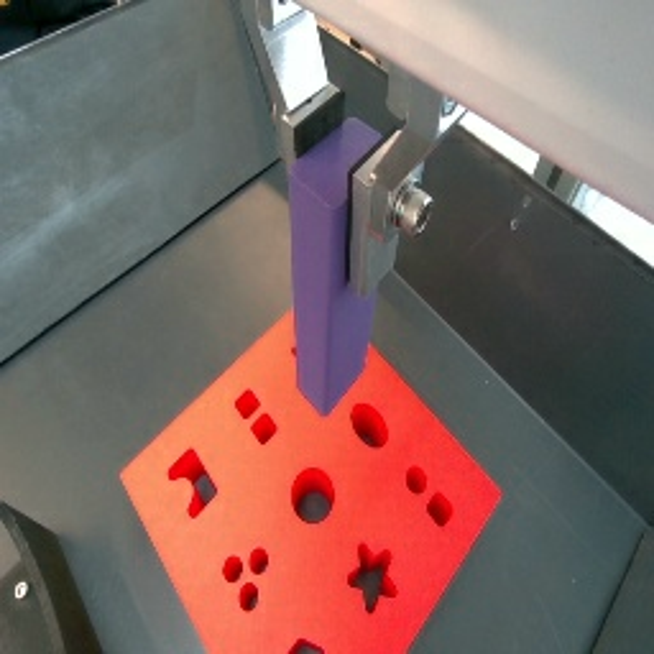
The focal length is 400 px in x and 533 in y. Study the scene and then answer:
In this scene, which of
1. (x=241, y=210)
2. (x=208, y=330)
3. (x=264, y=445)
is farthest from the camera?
(x=241, y=210)

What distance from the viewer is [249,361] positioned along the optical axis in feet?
1.257

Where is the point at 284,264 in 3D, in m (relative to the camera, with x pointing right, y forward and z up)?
(-0.044, 0.500, 0.058)

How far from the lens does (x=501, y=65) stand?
6.4 cm

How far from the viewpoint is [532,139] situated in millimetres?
66

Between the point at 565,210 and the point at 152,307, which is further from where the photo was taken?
the point at 152,307

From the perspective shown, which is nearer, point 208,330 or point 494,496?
point 494,496

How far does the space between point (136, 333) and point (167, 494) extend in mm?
180

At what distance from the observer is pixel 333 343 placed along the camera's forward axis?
169mm

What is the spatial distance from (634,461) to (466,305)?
18.4 cm

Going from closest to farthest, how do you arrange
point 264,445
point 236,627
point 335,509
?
point 236,627 → point 335,509 → point 264,445

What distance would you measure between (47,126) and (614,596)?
667mm

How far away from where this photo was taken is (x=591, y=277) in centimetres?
34.2

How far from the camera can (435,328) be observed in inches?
18.15

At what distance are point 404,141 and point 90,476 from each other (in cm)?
39.6

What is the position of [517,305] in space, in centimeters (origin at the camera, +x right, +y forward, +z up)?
(19.8, 39.7, 1.6)

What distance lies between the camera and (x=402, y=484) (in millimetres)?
333

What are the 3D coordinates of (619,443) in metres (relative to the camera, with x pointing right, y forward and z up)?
(0.276, 0.363, -0.081)

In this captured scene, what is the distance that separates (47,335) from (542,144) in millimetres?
521

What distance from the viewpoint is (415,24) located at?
72 millimetres

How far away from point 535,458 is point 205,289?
38.6cm

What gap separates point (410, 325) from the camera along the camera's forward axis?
1.514ft
